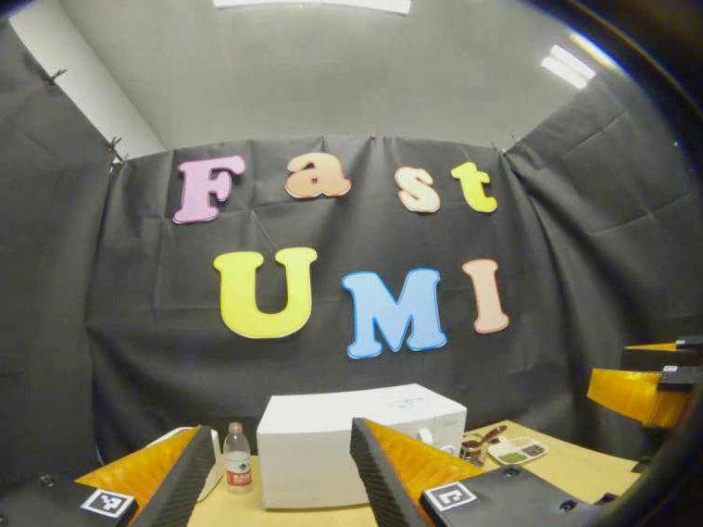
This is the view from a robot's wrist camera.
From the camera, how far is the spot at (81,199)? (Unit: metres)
0.750 m.
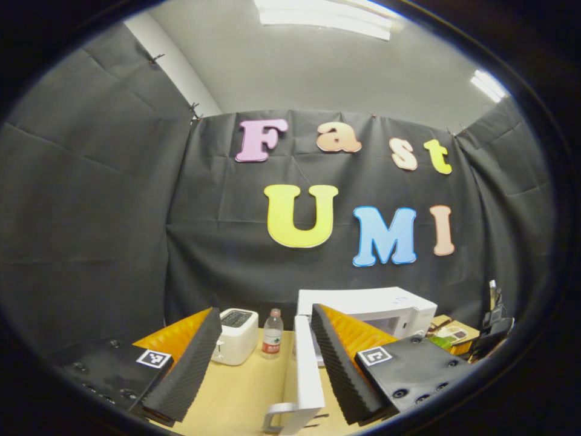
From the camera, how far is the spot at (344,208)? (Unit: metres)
0.923 m.
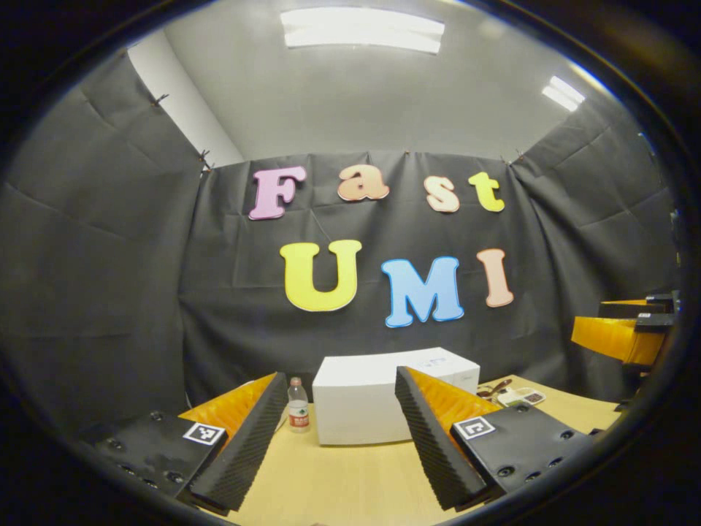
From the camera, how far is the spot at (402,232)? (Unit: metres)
1.069 m.
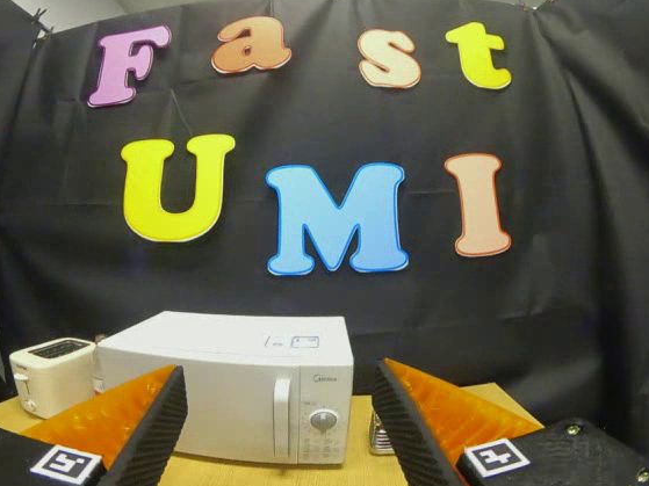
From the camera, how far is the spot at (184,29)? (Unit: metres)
0.948 m.
